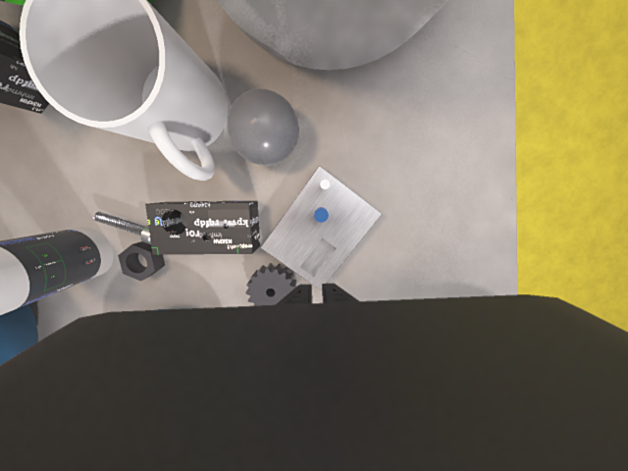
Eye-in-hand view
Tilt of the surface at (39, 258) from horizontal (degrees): 90
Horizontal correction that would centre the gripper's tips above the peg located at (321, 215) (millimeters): 20
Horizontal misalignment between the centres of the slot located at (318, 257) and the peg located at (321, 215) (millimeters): 41
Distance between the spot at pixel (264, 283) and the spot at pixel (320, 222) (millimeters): 81
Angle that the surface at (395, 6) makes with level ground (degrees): 86
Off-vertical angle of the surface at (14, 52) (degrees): 0
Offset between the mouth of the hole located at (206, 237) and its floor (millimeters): 7
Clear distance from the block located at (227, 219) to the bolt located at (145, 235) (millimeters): 5
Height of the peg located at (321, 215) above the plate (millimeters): 11
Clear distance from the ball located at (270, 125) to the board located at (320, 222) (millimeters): 25
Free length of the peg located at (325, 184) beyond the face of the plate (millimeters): 27
